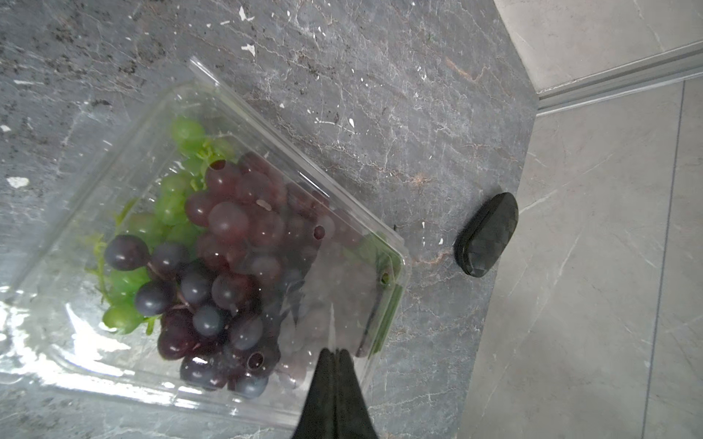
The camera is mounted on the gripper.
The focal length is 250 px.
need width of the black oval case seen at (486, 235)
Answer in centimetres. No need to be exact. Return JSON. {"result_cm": 7}
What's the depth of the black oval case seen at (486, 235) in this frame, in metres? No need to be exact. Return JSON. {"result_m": 0.37}
